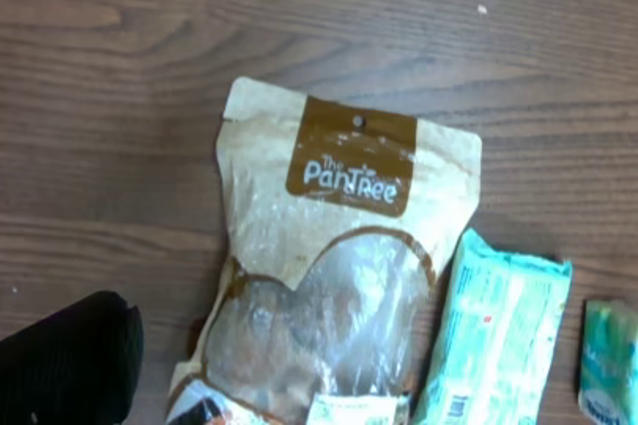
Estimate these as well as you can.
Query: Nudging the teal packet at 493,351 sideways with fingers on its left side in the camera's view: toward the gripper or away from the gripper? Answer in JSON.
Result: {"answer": "away from the gripper"}
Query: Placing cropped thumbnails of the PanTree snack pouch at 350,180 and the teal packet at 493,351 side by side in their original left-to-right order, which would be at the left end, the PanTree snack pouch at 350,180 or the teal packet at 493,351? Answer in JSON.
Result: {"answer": "the PanTree snack pouch"}
